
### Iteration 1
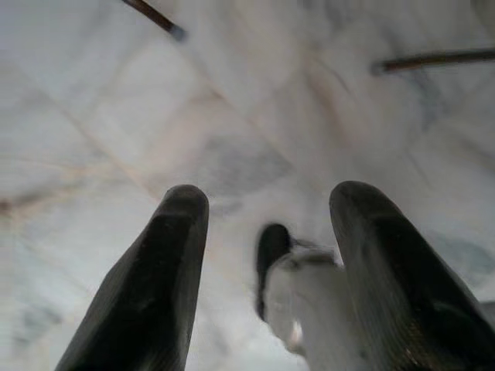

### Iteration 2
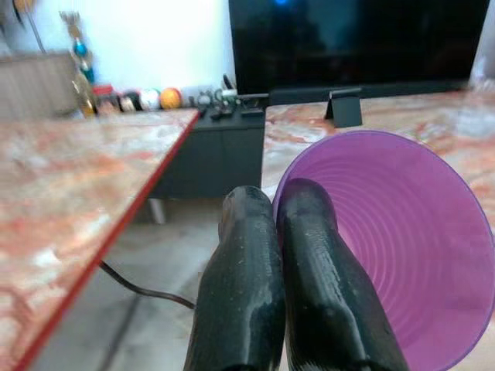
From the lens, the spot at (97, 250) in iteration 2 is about 40.3 centimetres away.
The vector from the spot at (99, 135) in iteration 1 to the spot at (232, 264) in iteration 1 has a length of 37.8 centimetres.
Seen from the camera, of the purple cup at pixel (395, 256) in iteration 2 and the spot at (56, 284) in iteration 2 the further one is the spot at (56, 284) in iteration 2.
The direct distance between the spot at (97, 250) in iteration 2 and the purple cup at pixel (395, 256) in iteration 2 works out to 37.8 centimetres.
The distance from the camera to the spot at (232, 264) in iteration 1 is 63.9 centimetres.
